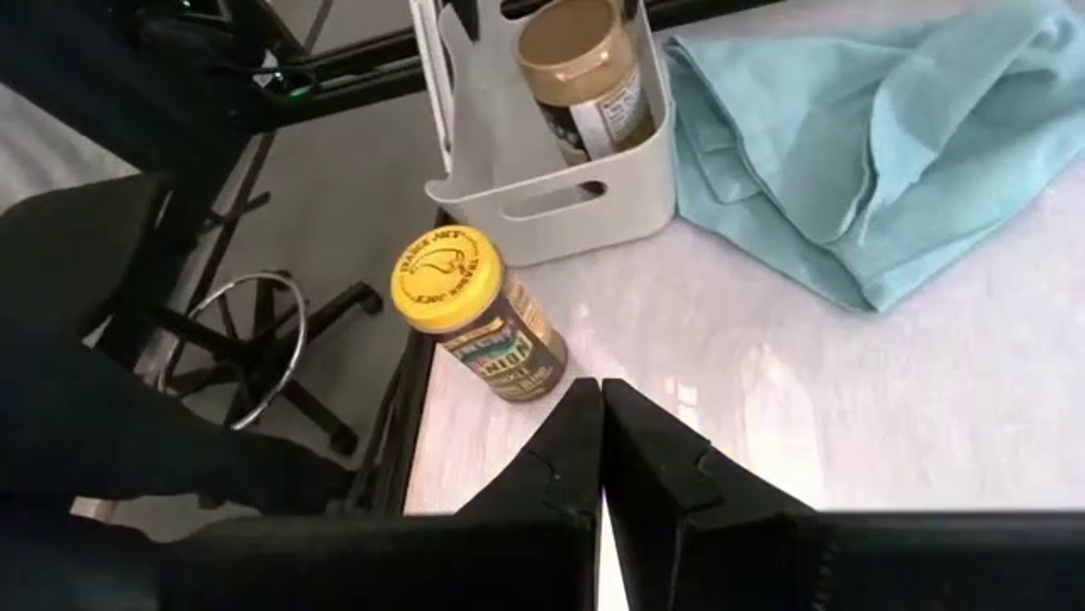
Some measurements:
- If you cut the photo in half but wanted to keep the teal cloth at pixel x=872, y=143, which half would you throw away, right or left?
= left
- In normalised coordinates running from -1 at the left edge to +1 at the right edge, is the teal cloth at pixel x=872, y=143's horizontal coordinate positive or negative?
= positive
